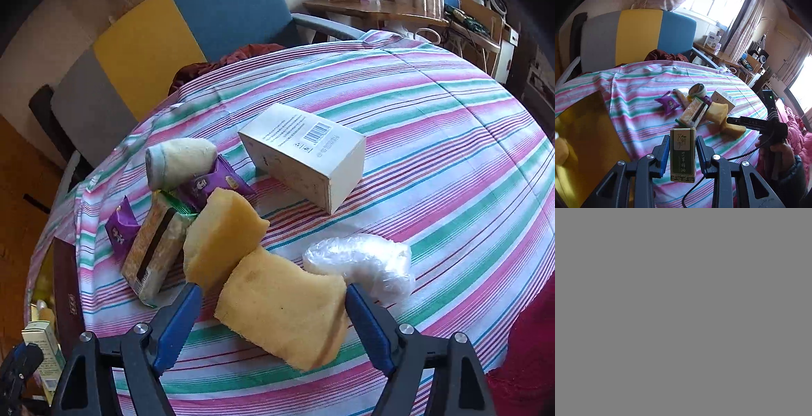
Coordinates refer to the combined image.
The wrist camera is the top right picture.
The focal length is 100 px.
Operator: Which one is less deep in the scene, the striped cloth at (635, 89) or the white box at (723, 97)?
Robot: The striped cloth
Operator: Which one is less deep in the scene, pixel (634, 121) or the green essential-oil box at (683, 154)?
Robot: The green essential-oil box at (683, 154)
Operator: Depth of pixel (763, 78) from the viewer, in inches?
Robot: 72.3 inches
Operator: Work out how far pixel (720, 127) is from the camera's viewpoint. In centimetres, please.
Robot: 29.6 centimetres
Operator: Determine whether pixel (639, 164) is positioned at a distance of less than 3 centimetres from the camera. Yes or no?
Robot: No
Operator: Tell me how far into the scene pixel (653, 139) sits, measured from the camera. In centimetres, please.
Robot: 21.5 centimetres
